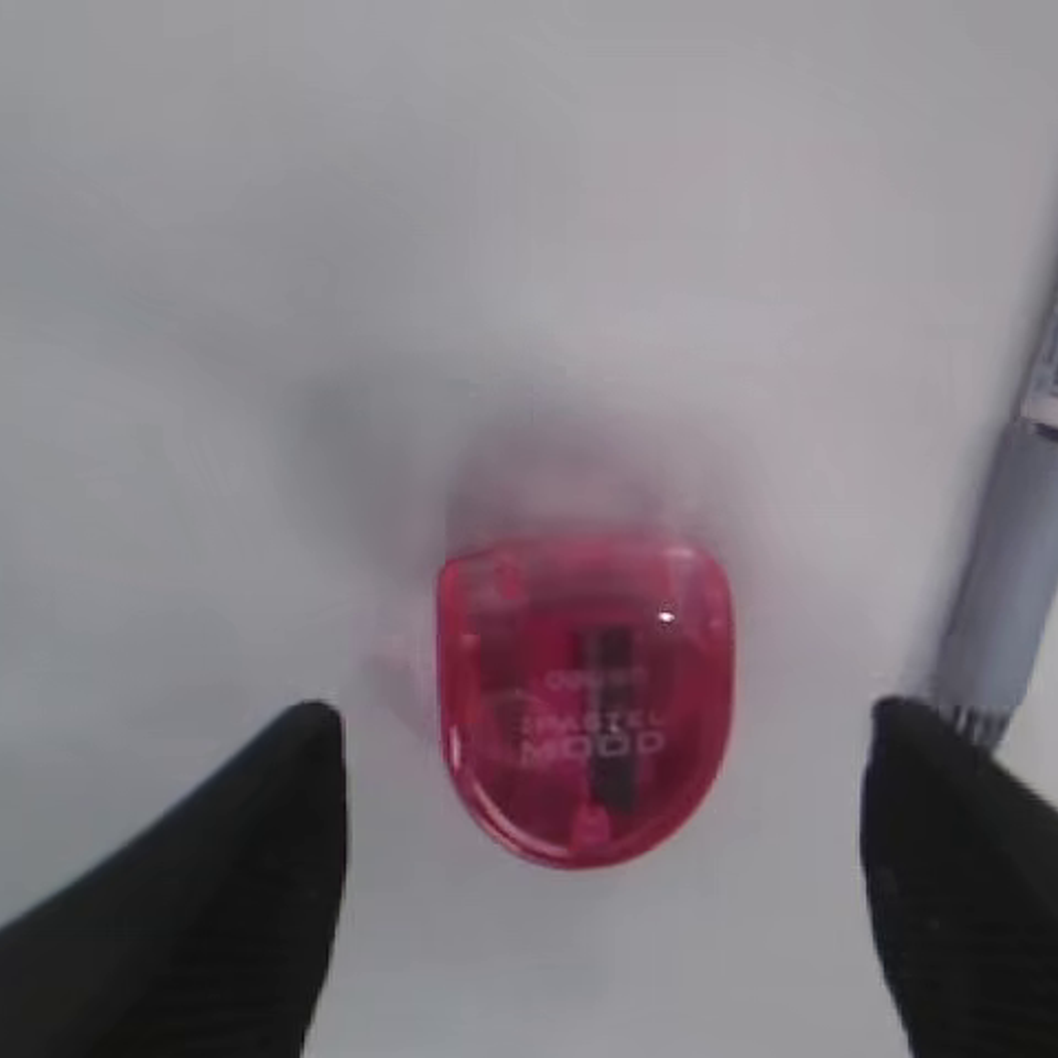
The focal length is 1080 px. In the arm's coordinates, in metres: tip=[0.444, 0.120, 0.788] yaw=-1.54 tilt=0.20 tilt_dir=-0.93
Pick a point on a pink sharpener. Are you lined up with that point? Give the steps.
Pink sharpener: at (587, 702)
Spot straight below the gripper: (591, 730)
Offset right in the image ≈ -0.001 m
Offset up in the image ≈ 0.004 m
Image right, in the arm's axes = (cos(yaw), sin(yaw)) = (cos(-1.54), sin(-1.54)) = (0.031, -1.000)
Image up, in the arm's axes = (-sin(yaw), cos(yaw)) = (1.000, 0.031)
Move = offset right × image right + offset up × image up = -0.001 × (0.031, -1.000) + 0.004 × (1.000, 0.031) = (0.004, 0.001) m
New position = tip + move = (0.444, 0.120) + (0.004, 0.001) = (0.448, 0.121) m
Length of the move = √(0.004² + 0.001²) = 0.004 m
Lined up (within 0.02 m)? 0.004 < 0.02, so yes
